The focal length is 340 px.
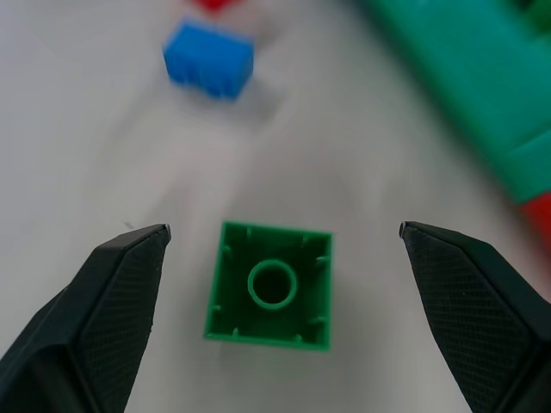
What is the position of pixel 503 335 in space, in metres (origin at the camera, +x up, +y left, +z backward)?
(-0.024, -0.042, -0.061)

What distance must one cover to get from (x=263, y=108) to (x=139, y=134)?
5.6cm

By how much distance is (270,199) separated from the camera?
135 millimetres

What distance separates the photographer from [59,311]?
0.06 m

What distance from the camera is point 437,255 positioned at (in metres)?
0.08

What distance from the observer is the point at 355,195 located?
136 mm

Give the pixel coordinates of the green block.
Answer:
[270,286]

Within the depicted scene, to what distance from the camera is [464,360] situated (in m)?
0.07

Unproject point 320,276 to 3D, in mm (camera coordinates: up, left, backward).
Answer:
(-20, -14, -97)

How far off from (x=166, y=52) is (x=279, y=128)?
57 mm

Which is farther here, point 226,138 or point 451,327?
point 226,138

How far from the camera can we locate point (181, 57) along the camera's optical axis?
0.14 metres

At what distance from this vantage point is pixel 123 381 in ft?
0.23

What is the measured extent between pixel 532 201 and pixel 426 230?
65mm

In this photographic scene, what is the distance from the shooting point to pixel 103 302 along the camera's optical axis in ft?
0.20

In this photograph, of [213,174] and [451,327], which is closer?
[451,327]

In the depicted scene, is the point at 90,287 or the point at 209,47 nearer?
the point at 90,287
